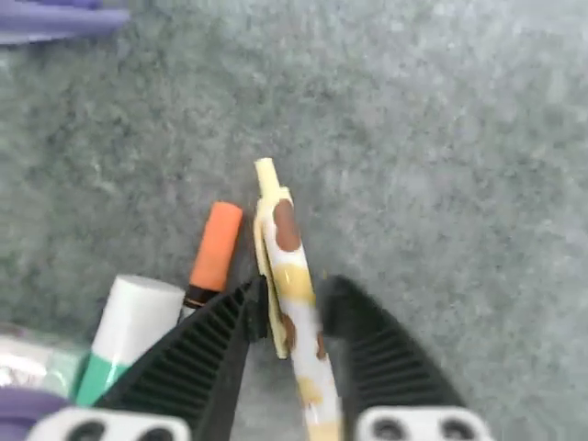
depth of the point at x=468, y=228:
5.4 inches
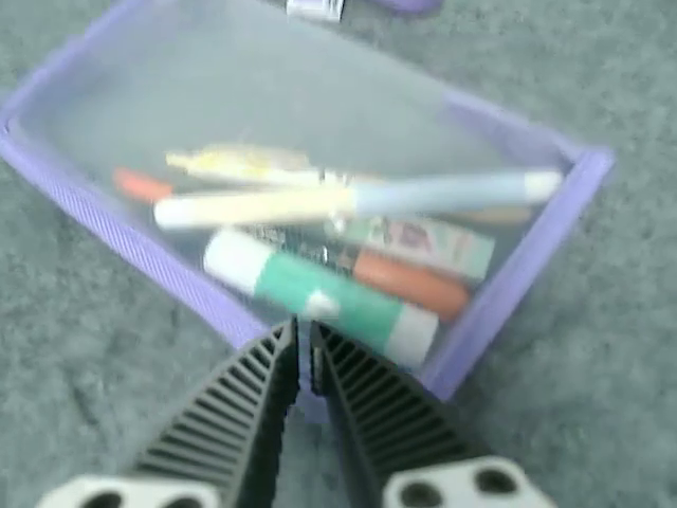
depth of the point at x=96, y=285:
7.1 inches
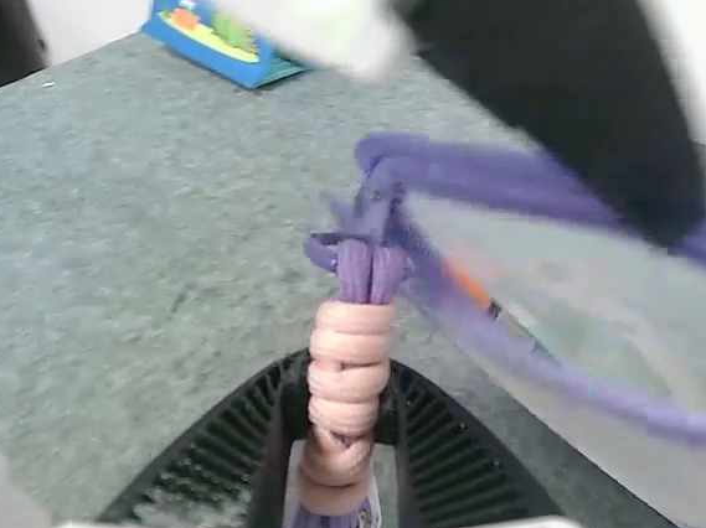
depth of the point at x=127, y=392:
12.8 inches
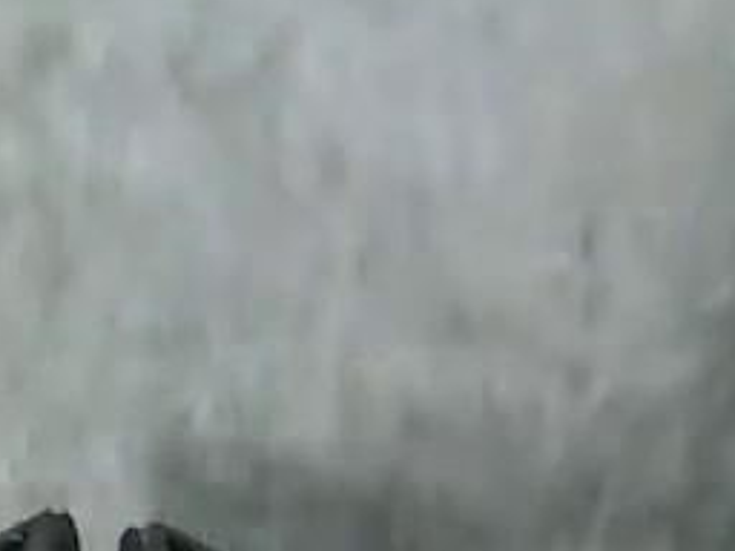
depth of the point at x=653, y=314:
6.3 inches
